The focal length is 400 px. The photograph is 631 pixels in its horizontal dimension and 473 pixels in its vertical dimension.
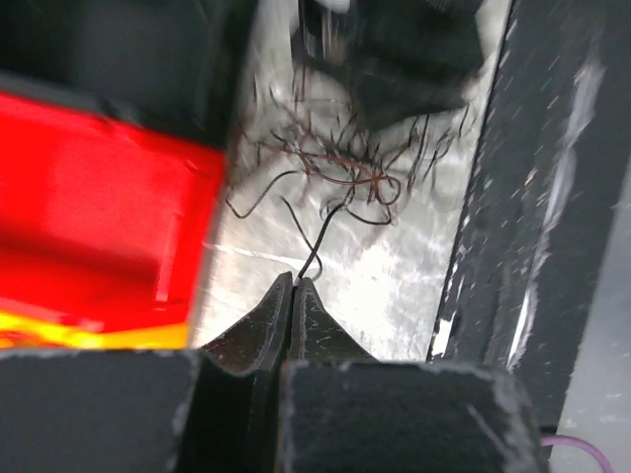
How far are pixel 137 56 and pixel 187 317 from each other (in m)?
0.190

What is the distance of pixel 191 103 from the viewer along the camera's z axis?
0.938ft

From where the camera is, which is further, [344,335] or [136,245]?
[136,245]

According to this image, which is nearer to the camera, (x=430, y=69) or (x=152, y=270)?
(x=430, y=69)

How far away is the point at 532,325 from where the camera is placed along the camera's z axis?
12.37 inches

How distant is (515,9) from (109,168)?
0.319m

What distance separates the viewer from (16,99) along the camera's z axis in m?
0.210

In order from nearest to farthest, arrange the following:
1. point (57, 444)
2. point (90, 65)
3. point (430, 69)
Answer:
point (57, 444), point (430, 69), point (90, 65)

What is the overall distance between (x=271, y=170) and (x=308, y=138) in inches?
1.43

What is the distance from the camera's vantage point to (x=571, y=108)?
0.295 metres

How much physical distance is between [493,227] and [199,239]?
220 mm

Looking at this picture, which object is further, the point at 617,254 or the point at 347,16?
the point at 617,254

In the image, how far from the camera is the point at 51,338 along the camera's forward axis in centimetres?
22.6

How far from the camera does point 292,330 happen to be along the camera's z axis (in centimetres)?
9.3

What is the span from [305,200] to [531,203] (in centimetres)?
17.3

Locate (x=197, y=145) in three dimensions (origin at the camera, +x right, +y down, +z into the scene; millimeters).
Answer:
(-73, -57, 245)

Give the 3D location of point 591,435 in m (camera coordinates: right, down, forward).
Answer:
(0.232, 0.167, 0.330)

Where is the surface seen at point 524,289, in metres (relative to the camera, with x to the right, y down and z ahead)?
(0.165, 0.042, 0.311)

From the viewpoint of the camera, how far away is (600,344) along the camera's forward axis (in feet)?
1.046

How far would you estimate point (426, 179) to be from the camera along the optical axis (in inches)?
11.84

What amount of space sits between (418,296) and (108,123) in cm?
24.3

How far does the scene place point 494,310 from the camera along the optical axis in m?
0.313

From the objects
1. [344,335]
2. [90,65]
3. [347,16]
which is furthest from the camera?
[90,65]
